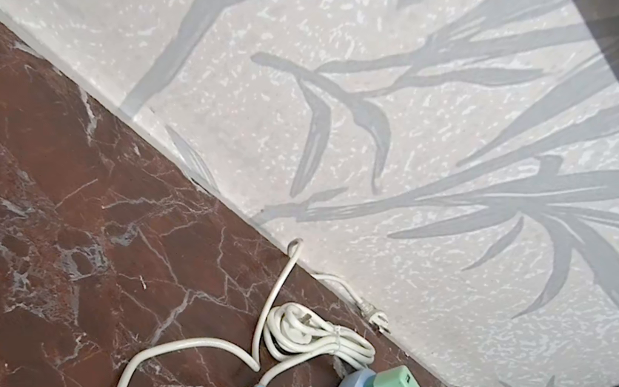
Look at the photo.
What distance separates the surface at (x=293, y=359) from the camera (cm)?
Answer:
About 49.9 centimeters.
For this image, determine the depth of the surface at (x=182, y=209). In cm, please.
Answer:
About 50.3 centimeters.
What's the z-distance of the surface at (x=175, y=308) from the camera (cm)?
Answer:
About 42.7 centimeters.
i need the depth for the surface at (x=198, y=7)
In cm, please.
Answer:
About 47.7 centimeters.
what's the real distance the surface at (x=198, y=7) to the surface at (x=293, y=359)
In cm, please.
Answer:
About 33.3 centimeters.
